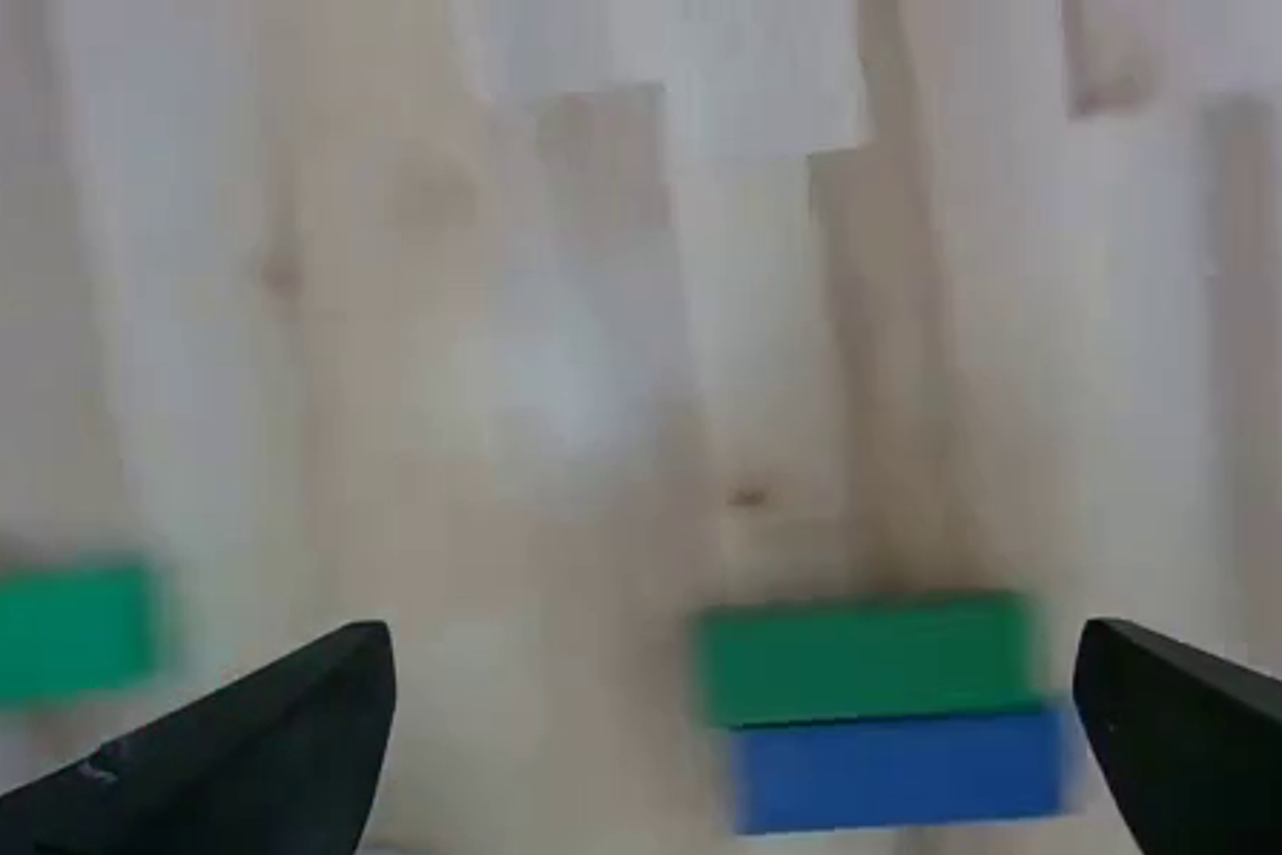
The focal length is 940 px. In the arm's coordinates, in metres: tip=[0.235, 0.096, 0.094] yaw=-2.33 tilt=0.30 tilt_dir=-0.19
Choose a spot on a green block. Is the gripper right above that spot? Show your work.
Green block: at (876, 658)
Where the gripper would land: (791, 542)
Offset right in the image ≈ 0.019 m
Offset up in the image ≈ -0.022 m
Image right, in the arm's axes = (cos(yaw), sin(yaw)) = (cos(-2.33), sin(-2.33)) = (-0.688, -0.725)
Image up, in the arm's axes = (-sin(yaw), cos(yaw)) = (0.725, -0.688)
Move = offset right × image right + offset up × image up = 0.019 × (-0.688, -0.725) + (-0.022) × (0.725, -0.688) = (-0.029, 0.001) m
Target = tip + move = (0.235, 0.096) + (-0.029, 0.001) = (0.206, 0.097) m
Distance to move = √((-0.029)² + 0.001²) = 0.029 m
Lined up (within 0.02 m)? 0.029 ≥ 0.02, so no
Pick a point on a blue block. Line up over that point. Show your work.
Blue block: at (939, 770)
Where the gripper would land: (791, 542)
Offset right in the image ≈ 0.033 m
Offset up in the image ≈ -0.046 m
Image right, in the arm's axes = (cos(yaw), sin(yaw)) = (cos(-2.33), sin(-2.33)) = (-0.688, -0.725)
Image up, in the arm's axes = (-sin(yaw), cos(yaw)) = (0.725, -0.688)
Move = offset right × image right + offset up × image up = 0.033 × (-0.688, -0.725) + (-0.046) × (0.725, -0.688) = (-0.056, 0.008) m
Target = tip + move = (0.235, 0.096) + (-0.056, 0.008) = (0.179, 0.104) m
Distance to move = √((-0.056)² + 0.008²) = 0.057 m
Lined up already (within 0.02 m)? 0.057 ≥ 0.02, so no
